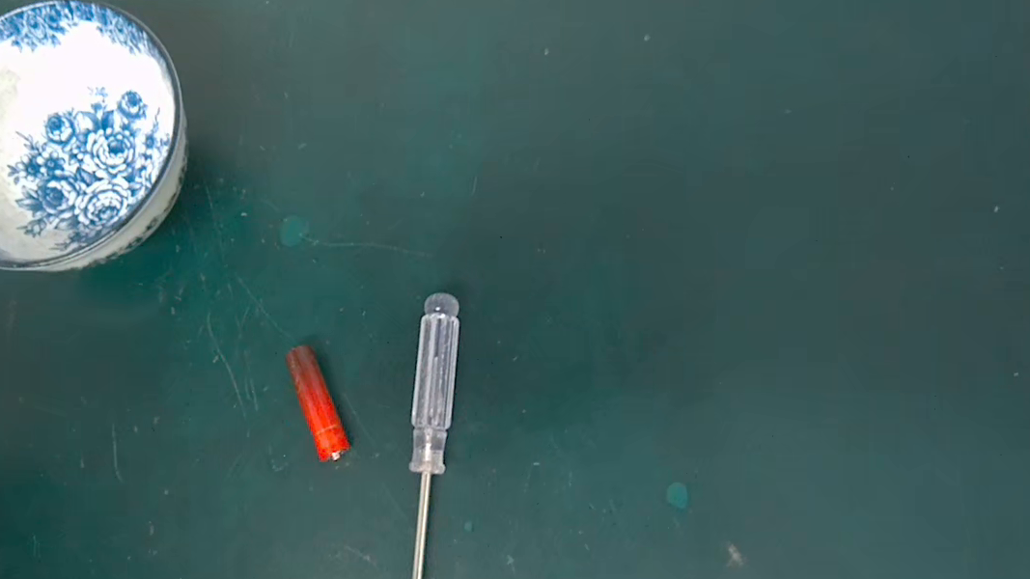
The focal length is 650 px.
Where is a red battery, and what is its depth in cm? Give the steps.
Location: (305, 372)
Opposite edges: (298, 347), (337, 459)
Apparent size = √((337 - 298)² + (459 - 347)²) = 119 px
Actual size ≈ 5.2 cm
Distance from the camera = focal length · actual size / apparent size = 650 · 5.2 / 119 = 28.4 cm
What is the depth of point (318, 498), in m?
0.296
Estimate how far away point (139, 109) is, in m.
0.315
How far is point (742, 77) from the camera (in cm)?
34.3
